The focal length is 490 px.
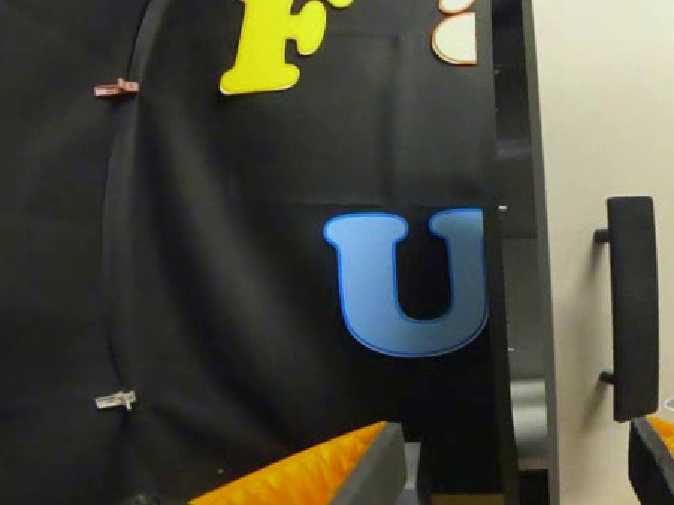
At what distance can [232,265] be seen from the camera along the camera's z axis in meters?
0.95

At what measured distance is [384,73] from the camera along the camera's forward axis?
898 mm

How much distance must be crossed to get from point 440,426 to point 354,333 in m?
0.26

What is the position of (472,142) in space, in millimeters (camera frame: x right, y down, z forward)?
(252, -237, 855)

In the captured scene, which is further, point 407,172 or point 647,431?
point 407,172

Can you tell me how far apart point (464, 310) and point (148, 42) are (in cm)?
97.4

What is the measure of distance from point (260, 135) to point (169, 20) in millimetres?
450

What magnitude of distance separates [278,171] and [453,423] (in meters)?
0.64

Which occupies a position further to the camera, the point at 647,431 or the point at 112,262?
the point at 112,262

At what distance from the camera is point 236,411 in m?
0.98

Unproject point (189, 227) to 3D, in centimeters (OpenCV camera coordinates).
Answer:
(-31.1, -4.8, 96.2)

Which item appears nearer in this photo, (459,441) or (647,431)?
(647,431)

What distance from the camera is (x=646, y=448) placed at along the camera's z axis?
114 millimetres

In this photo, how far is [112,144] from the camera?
957 millimetres

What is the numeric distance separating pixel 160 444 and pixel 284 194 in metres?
0.69

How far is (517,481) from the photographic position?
401mm

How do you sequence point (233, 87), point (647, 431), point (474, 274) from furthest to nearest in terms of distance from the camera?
point (233, 87) > point (474, 274) > point (647, 431)

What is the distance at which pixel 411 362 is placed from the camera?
87.2 cm

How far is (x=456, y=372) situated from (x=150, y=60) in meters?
1.01

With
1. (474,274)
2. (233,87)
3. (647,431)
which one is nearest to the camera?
(647,431)

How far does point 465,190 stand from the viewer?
2.782ft

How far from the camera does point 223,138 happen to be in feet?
3.13

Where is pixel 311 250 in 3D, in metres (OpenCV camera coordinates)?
(-0.049, -0.004, 0.912)
